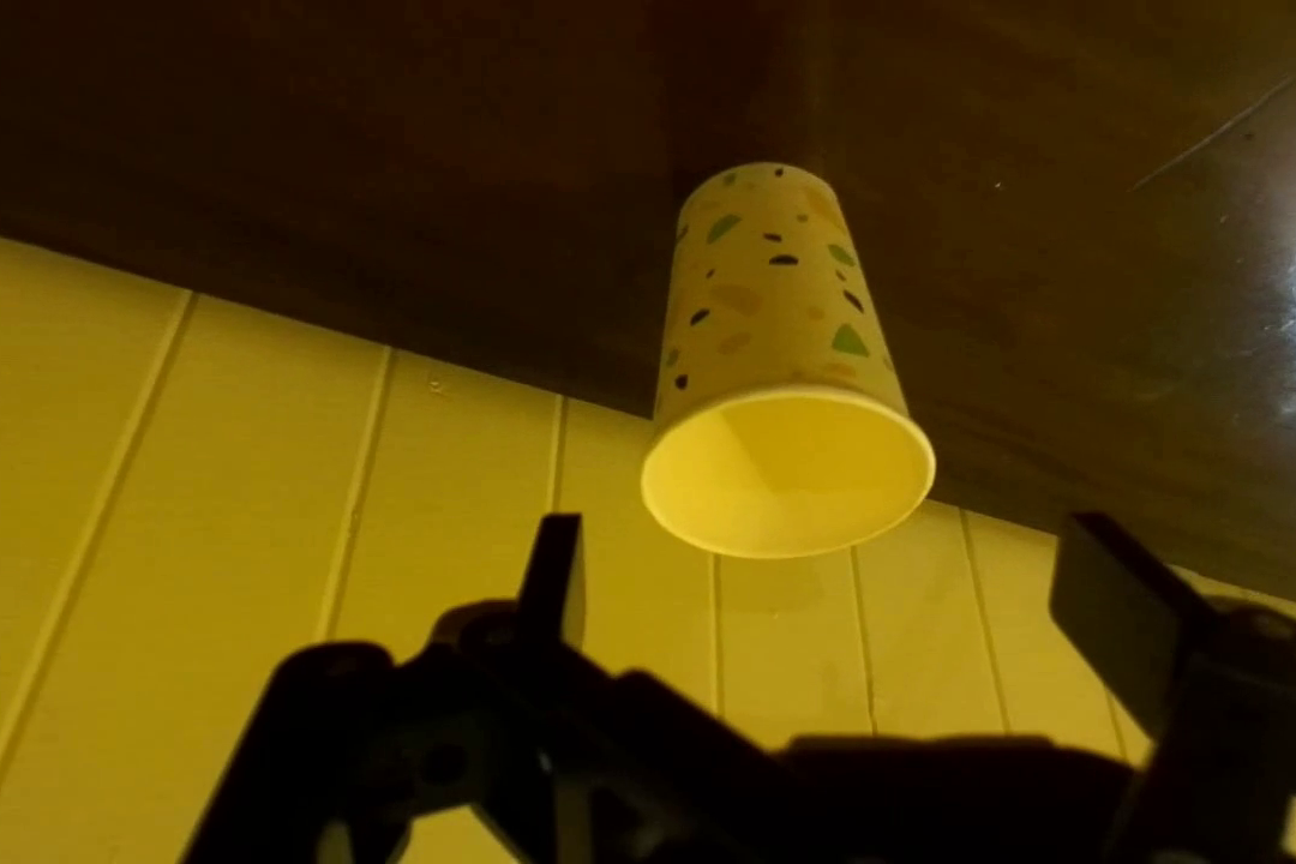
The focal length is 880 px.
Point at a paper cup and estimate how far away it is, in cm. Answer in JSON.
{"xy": [790, 466], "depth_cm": 29.7}
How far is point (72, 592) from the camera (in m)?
0.306
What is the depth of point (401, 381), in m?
0.387
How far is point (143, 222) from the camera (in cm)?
32.0
